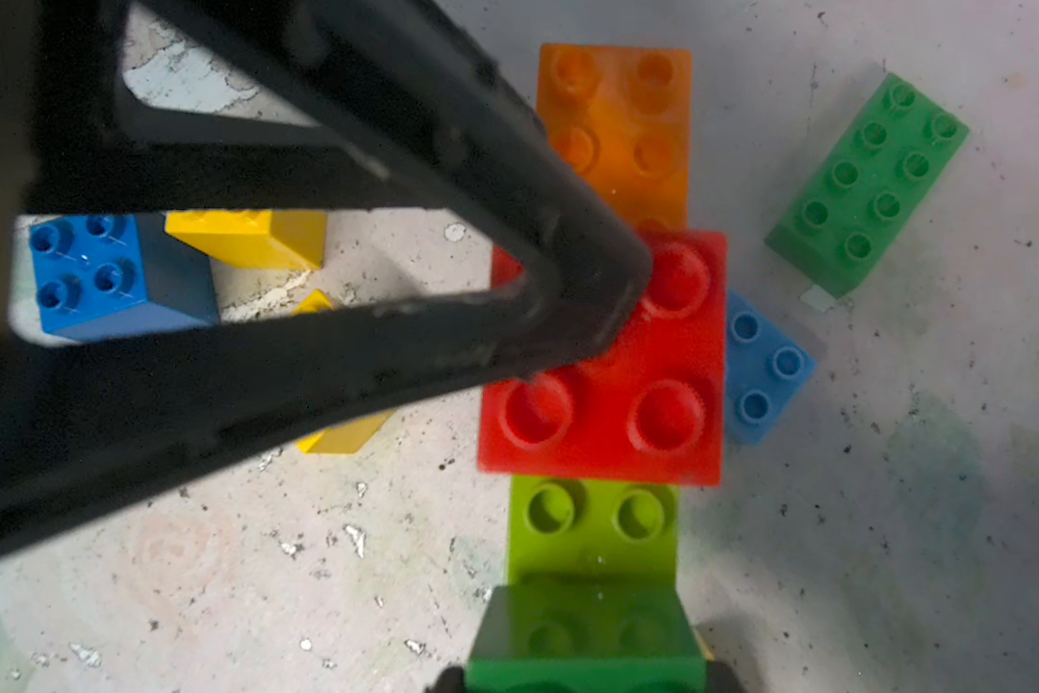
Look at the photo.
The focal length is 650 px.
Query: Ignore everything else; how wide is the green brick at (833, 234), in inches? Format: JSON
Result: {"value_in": 1.2}
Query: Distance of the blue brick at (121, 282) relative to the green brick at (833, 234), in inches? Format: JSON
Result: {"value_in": 8.7}
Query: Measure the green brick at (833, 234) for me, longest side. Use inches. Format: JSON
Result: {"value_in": 2.7}
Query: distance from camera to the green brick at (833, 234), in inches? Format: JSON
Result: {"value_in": 8.3}
